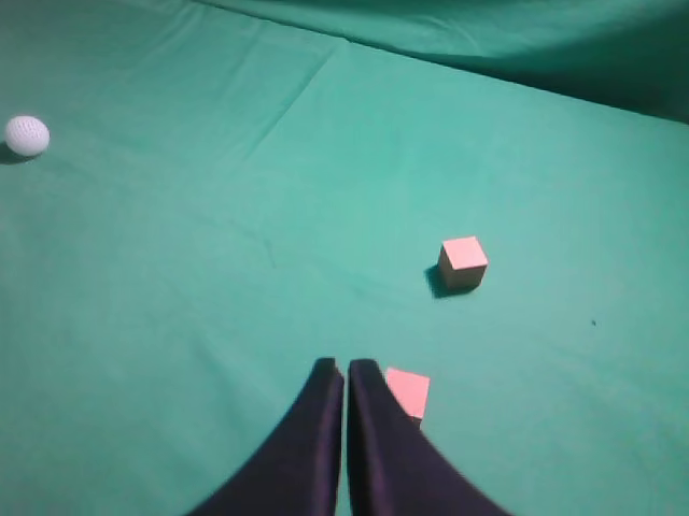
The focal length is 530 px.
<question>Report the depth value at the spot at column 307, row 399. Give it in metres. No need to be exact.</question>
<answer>0.09 m</answer>
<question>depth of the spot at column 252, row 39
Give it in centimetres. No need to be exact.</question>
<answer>74 cm</answer>
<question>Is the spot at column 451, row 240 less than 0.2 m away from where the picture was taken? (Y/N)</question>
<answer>N</answer>
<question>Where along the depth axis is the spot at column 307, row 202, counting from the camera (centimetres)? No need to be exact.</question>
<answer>53 cm</answer>
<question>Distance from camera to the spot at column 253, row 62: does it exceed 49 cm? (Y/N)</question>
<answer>Y</answer>
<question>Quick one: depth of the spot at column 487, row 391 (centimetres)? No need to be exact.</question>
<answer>40 cm</answer>
